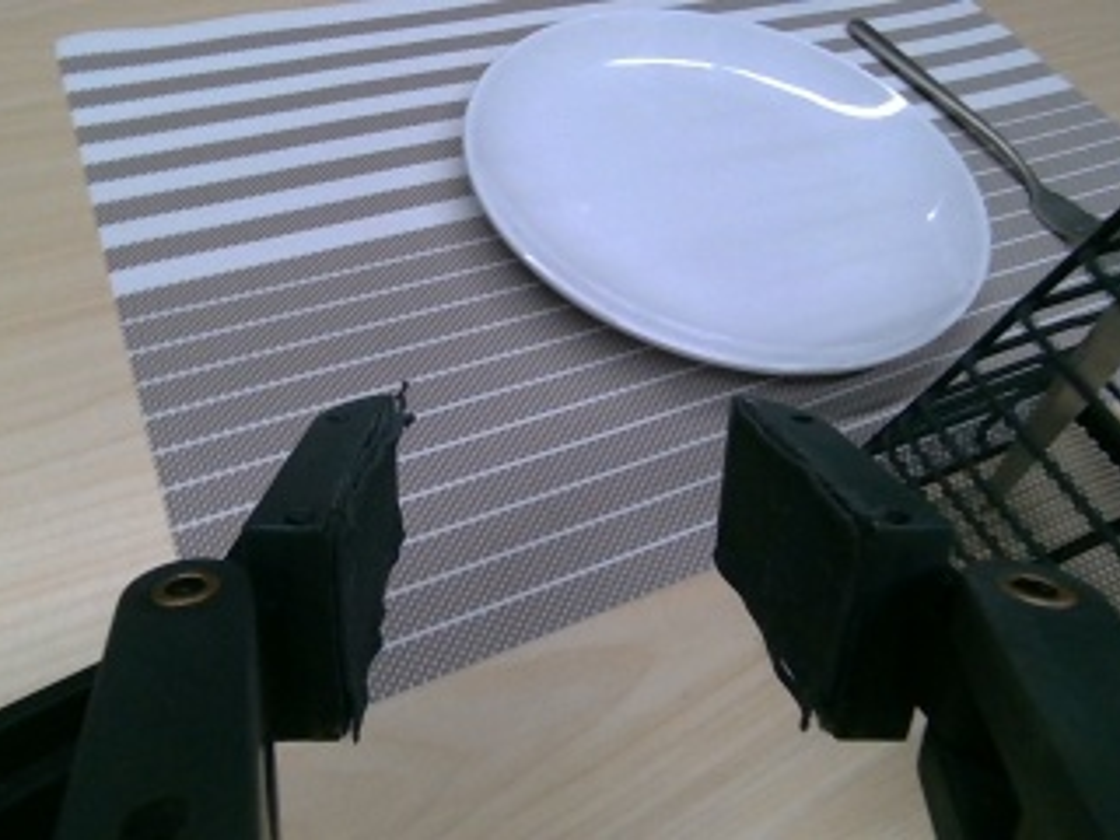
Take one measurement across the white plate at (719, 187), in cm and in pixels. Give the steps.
Actual size ≈ 19.9 cm
Opposite edges: (470, 98), (983, 285)
Apparent size = √((983 - 470)² + (285 - 98)²) = 546 px
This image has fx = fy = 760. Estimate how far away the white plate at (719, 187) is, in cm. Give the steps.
Distance from the camera = focal length · actual size / apparent size = 760 · 19.9 / 546 = 27.7 cm
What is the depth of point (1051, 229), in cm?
31.3
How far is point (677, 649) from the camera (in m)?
0.205
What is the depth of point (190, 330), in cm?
24.3
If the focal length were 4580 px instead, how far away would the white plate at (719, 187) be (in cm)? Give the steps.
Distance from the camera = focal length · actual size / apparent size = 4580 · 19.9 / 546 = 166.9 cm
